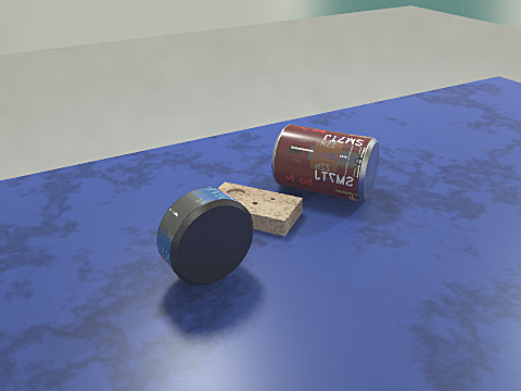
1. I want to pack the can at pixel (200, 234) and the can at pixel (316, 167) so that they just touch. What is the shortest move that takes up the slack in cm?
12 cm
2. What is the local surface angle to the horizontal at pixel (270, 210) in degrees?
0°
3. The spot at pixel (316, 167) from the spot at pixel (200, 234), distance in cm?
19 cm
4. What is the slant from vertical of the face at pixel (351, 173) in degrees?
16°
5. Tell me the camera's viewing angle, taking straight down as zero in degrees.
61°
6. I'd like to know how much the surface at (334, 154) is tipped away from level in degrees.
48°
